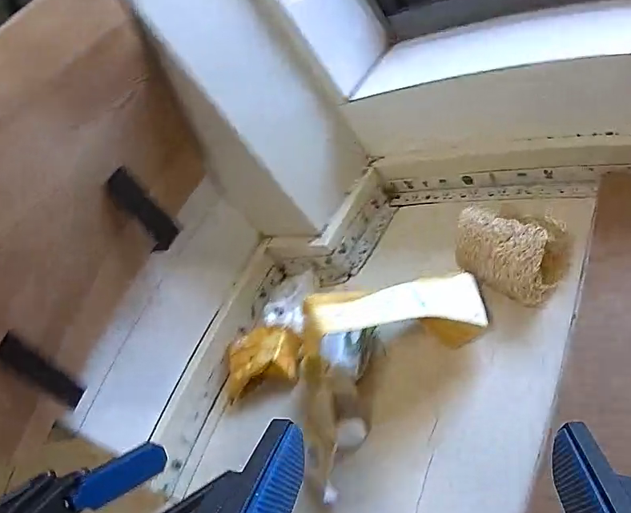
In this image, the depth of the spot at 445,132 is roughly 46.2cm.
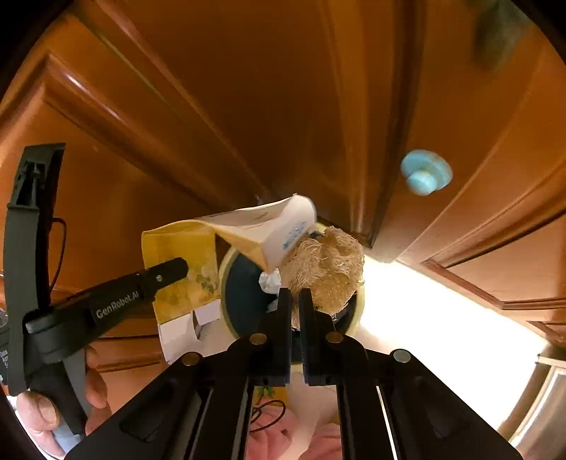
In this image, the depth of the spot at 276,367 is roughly 7.1cm.
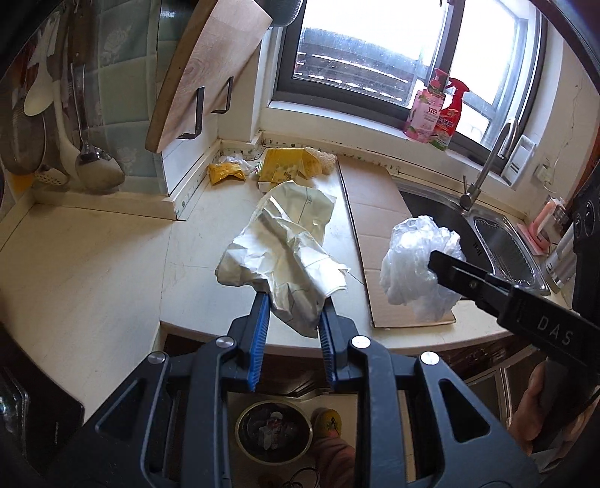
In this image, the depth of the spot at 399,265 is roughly 14.8cm.
